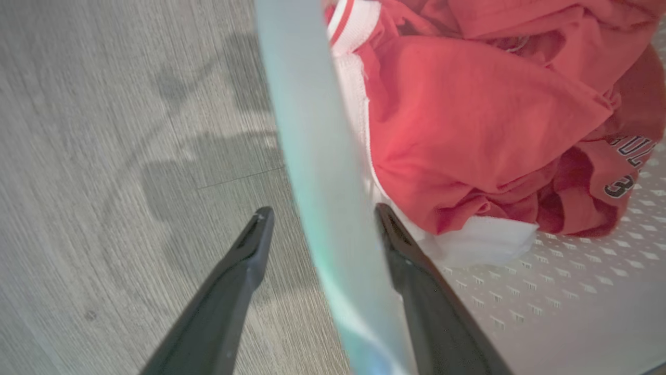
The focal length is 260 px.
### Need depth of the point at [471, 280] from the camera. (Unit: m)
The point at [471, 280] sits about 0.165m away.

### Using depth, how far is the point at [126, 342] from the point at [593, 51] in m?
Around 0.412m, point to point.

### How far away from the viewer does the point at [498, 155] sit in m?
Somewhere near 0.150m.

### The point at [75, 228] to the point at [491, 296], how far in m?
roughly 0.302m

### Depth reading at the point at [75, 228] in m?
Roughly 0.189m from the viewpoint.

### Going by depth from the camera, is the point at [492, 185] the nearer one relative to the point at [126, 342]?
Yep.

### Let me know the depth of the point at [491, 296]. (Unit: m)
It's about 0.155m away.

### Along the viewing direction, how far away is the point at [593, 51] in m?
I'd say 0.142m.

